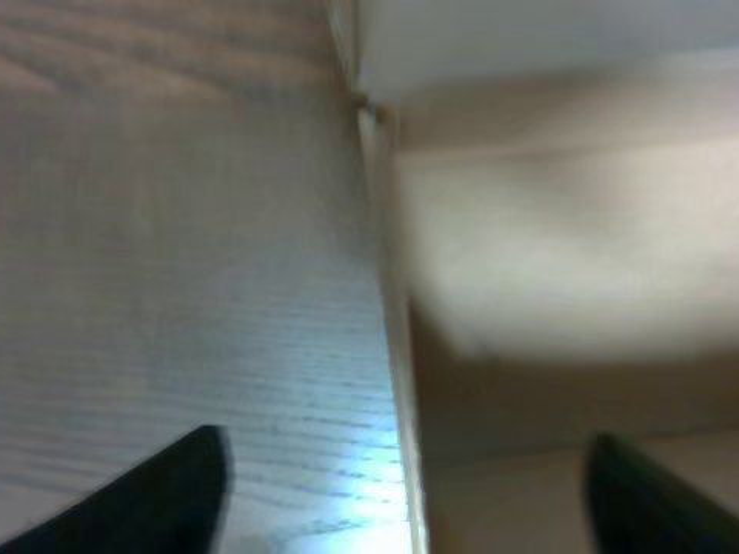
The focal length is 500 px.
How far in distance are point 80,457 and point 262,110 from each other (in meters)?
0.17

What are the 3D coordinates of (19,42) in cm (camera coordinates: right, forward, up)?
(-14.6, 21.9, 9.9)

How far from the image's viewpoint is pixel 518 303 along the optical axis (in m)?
0.21

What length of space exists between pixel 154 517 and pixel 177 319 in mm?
161

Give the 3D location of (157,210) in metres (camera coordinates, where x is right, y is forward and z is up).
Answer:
(-0.090, 0.221, 0.029)

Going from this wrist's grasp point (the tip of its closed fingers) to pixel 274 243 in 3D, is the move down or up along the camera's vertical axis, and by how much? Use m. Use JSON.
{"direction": "up", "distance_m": 0.048}

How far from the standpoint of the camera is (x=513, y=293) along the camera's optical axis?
0.696ft

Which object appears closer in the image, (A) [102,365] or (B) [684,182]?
(B) [684,182]

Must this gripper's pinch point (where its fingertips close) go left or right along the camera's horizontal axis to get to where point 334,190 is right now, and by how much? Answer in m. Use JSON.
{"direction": "left", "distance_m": 0.020}

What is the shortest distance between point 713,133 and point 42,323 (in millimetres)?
303

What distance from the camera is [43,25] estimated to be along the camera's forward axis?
21.7 cm

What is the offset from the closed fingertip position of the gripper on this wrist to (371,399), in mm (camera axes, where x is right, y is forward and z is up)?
(-4, 127, -20)

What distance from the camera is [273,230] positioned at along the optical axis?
21.9 cm

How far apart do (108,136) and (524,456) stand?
0.746ft

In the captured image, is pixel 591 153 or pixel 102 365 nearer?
pixel 591 153

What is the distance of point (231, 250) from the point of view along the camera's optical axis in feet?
0.72

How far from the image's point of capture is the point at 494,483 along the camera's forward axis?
202 millimetres

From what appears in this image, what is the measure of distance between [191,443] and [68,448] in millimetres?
186

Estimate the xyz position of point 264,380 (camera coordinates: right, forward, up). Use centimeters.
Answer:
(-4.6, 22.4, -4.6)

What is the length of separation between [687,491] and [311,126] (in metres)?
0.19

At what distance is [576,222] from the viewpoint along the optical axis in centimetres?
20.8

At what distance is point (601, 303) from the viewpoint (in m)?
0.21

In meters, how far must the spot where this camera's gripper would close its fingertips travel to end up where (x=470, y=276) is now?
0.13

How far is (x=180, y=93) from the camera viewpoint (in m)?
0.22
